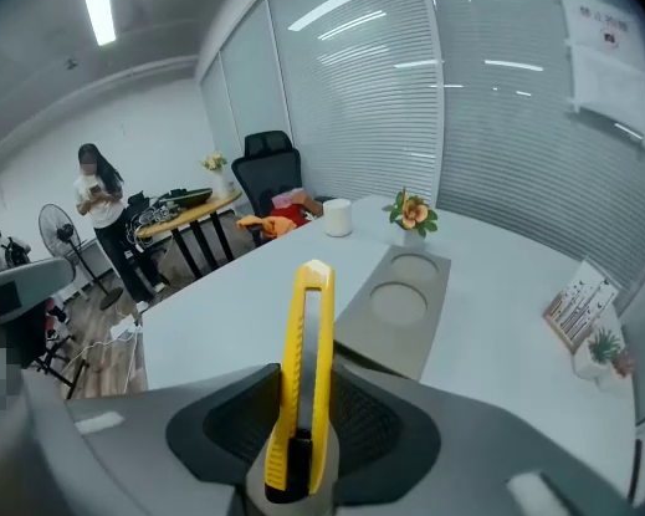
Is distance camera to the spot at [456, 204] smaller than 70 in?
Answer: Yes
Is distance camera to the spot at [397, 202] smaller than 7 in?
Answer: No
Is distance camera to the spot at [316, 223] smaller than 40 in?
Answer: Yes
Is distance camera to the spot at [392, 265] smaller than 20 in?
Answer: Yes
Is distance camera to the spot at [223, 302] smaller than 20 in?
Answer: Yes
Is distance camera to the spot at [307, 289] smaller than 8 in?
Answer: Yes
